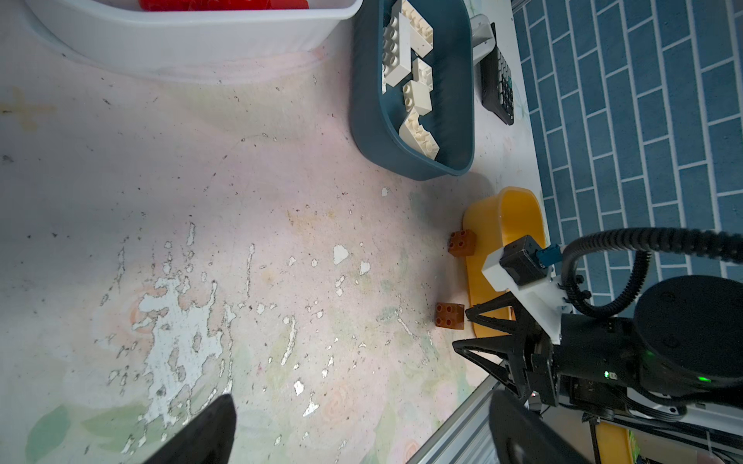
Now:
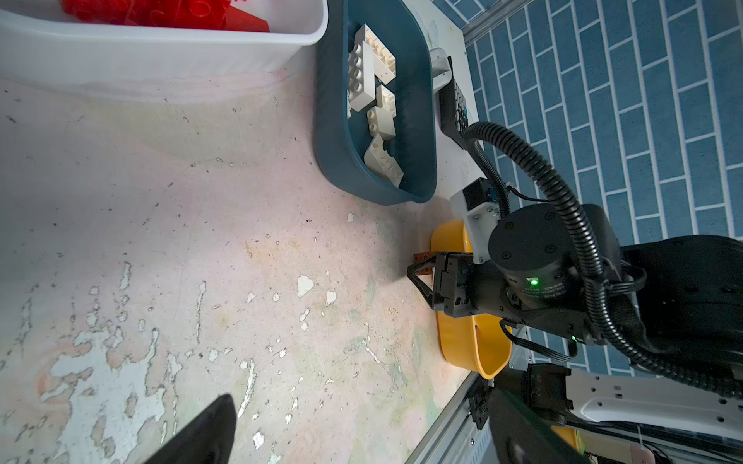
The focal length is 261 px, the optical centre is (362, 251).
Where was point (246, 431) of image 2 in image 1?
[288, 378]
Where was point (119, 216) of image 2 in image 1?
[185, 183]
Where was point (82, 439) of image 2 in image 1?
[162, 363]
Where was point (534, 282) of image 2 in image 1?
moved
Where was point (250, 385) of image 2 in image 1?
[292, 339]
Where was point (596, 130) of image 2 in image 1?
[671, 94]
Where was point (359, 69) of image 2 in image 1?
[395, 42]
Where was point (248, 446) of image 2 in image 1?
[289, 391]
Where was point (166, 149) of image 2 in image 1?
[221, 126]
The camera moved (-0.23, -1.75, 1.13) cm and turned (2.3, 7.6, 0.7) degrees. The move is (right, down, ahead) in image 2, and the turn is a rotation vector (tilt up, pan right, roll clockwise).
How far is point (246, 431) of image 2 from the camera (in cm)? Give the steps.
Same point in image 1: (288, 378)
Lens distortion: small, but non-square pixels can throw off triangulation
Estimated depth ~ 21.1 cm
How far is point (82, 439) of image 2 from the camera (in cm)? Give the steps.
Same point in image 1: (162, 363)
Lens distortion: small, but non-square pixels can throw off triangulation
Estimated depth ~ 15.0 cm
